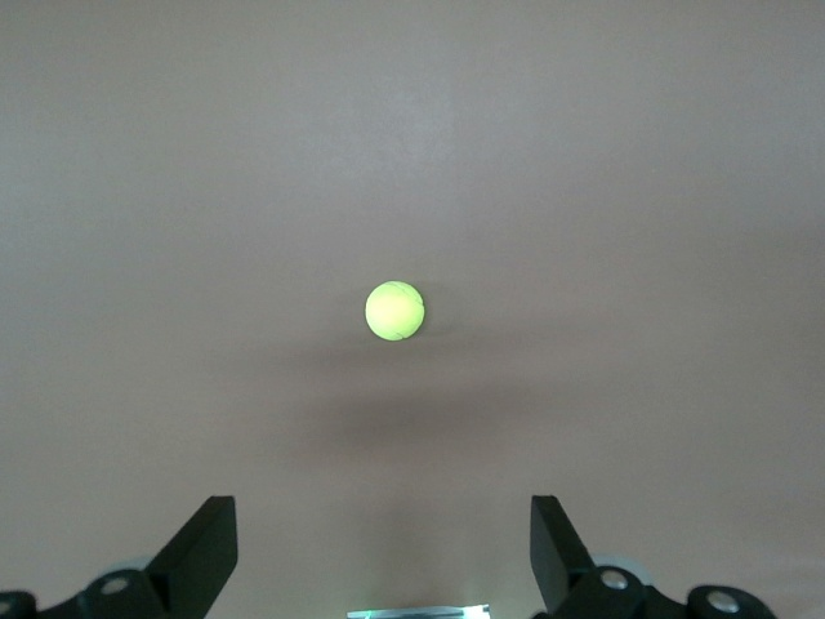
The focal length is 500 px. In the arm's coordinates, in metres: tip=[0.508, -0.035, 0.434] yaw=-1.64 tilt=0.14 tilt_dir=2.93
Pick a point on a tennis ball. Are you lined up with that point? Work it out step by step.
Tennis ball: pixel (393, 312)
Going straight down, the gripper lands at: (414, 290)
Offset right in the picture ~ -0.022 m
Offset up in the picture ~ -0.020 m
Picture right, in the arm's axes = (cos(yaw), sin(yaw)) = (cos(-1.64), sin(-1.64)) = (-0.069, -0.998)
Picture up, in the arm's axes = (-sin(yaw), cos(yaw)) = (0.998, -0.069)
Move = offset right * picture right + offset up * picture up = -0.022 * (-0.069, -0.998) + (-0.020) * (0.998, -0.069) = (-0.018, 0.023) m
New position = tip + move = (0.508, -0.035) + (-0.018, 0.023) = (0.490, -0.012) m
Distance to move = sqrt((-0.018)**2 + 0.023**2) = 0.029 m
Lined up (within 0.02 m)? 0.029 >= 0.02, so no
